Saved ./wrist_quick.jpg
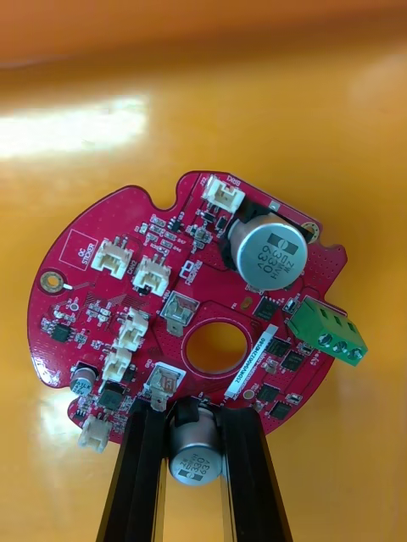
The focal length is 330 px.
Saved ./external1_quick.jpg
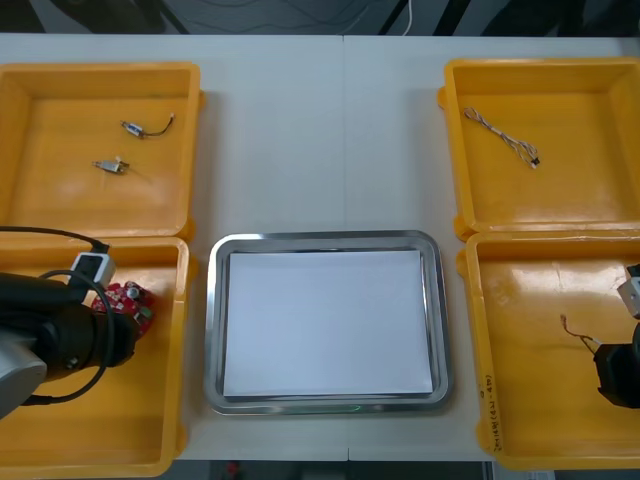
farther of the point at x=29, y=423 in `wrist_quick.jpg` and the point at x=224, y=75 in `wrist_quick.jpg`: point at x=29, y=423 in `wrist_quick.jpg`
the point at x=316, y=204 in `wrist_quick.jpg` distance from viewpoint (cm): 11
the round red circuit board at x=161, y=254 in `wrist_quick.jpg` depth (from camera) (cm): 10
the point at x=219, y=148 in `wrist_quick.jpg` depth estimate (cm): 11
